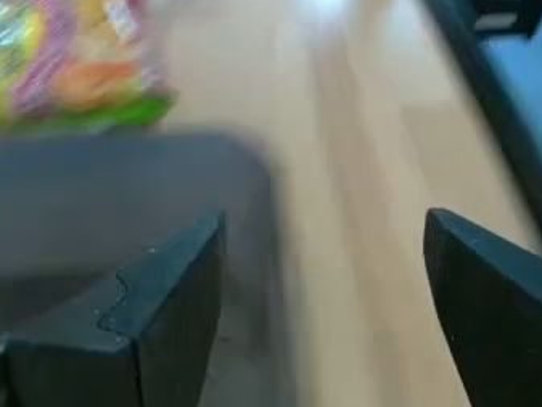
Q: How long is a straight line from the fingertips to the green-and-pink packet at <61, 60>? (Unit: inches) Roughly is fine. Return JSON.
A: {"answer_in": 9}
